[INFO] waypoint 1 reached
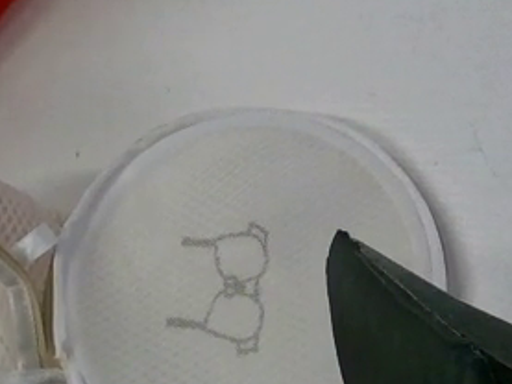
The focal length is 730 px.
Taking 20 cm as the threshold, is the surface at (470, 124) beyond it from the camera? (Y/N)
Y.
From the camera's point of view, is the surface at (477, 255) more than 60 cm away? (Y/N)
N.
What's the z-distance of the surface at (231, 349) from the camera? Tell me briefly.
It's roughly 29.7 cm from the lens.
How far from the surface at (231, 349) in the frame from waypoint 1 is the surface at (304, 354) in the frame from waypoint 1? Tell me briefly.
About 2.8 cm apart.
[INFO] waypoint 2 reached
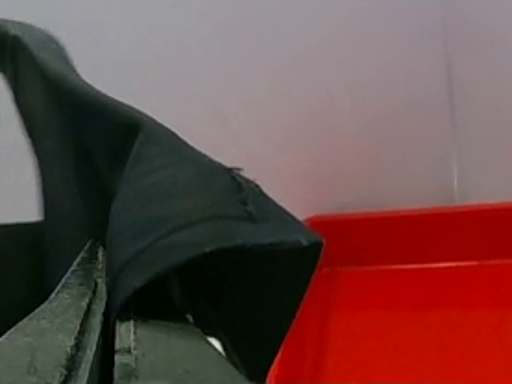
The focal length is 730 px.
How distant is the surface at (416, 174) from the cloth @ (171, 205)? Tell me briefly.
About 95.6 cm, straight-line.
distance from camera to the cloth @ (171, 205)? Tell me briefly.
Close to 12.6 cm.
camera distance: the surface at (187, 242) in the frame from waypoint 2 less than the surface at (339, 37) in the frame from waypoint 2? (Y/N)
Y.
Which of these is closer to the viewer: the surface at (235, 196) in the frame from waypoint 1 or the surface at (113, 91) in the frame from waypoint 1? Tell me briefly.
Looks like the surface at (235, 196) in the frame from waypoint 1.
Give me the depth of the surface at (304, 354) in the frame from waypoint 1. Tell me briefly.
Depth: 29.6 cm.
